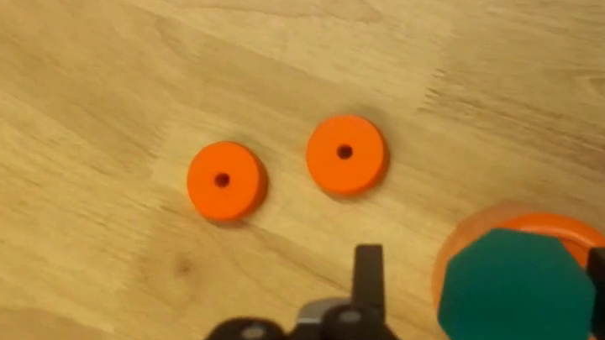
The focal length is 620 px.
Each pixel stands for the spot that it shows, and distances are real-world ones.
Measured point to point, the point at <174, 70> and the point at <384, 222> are 12.8 cm apart.
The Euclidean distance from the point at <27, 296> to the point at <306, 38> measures 18.7 cm.
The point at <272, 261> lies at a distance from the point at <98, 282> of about 8.8 cm.
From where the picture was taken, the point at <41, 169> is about 32.6 cm away.
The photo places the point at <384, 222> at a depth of 28.0 cm.
